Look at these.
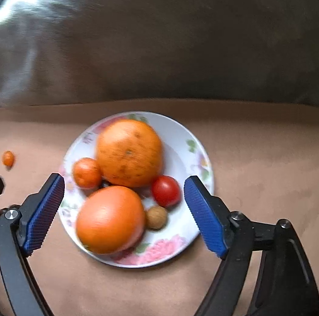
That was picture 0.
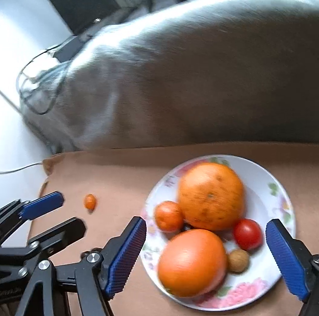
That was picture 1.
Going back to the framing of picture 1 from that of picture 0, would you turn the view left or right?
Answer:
Left
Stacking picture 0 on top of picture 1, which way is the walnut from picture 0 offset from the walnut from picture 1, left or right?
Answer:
Left
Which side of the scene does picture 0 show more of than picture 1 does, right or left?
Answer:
Right
